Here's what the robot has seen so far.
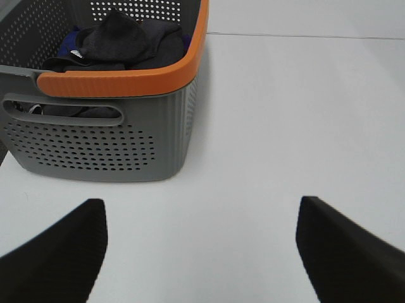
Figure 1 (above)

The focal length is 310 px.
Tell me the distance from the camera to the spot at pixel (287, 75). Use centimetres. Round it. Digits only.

61

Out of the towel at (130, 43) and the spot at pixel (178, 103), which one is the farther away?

towel at (130, 43)

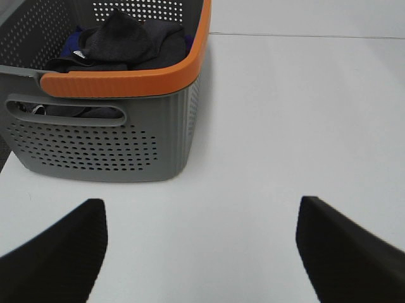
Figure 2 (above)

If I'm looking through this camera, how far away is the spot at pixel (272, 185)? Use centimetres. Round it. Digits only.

44

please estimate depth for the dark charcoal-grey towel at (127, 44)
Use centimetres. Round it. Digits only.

44

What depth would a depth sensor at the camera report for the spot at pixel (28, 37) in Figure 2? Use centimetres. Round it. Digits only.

46

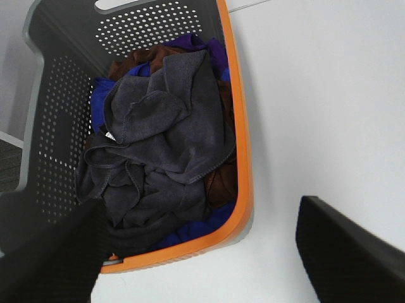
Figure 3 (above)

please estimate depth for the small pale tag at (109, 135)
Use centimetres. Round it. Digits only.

42

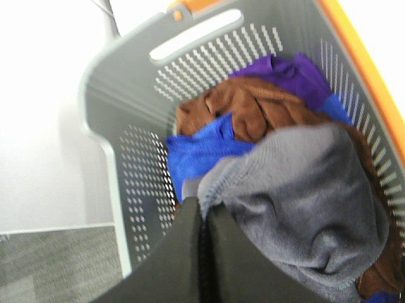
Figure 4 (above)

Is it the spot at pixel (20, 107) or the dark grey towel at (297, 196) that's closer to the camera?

dark grey towel at (297, 196)

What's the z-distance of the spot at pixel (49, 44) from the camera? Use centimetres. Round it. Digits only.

44

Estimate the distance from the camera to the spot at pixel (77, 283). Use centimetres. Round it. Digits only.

131

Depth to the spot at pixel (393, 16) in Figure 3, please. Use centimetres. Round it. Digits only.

50

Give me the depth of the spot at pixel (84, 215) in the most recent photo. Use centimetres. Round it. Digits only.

42

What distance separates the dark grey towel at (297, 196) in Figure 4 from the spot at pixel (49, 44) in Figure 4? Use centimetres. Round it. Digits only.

38

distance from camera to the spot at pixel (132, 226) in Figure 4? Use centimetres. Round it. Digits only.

34

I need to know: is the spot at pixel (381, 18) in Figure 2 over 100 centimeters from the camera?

no

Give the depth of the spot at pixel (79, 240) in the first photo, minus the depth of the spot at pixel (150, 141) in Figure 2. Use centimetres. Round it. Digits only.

-26

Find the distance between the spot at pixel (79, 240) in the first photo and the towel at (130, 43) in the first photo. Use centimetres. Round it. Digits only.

39

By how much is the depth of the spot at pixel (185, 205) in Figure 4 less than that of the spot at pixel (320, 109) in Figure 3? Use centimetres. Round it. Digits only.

37

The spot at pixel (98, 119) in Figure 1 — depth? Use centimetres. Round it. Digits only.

33

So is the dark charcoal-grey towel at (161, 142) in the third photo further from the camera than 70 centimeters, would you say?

no

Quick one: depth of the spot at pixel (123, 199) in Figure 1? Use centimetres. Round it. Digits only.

41

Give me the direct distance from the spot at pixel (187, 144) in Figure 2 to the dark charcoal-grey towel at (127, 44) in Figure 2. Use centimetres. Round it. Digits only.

17

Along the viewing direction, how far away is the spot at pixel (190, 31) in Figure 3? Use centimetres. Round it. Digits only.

52

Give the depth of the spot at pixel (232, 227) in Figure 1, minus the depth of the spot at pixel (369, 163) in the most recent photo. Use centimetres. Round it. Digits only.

7

